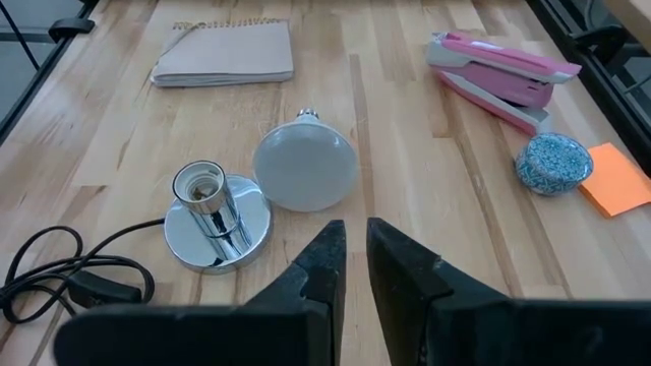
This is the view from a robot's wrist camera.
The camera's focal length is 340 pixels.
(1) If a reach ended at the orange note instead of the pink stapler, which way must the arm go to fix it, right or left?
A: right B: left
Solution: B
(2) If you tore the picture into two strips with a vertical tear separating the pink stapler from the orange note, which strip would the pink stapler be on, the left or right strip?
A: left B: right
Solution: A
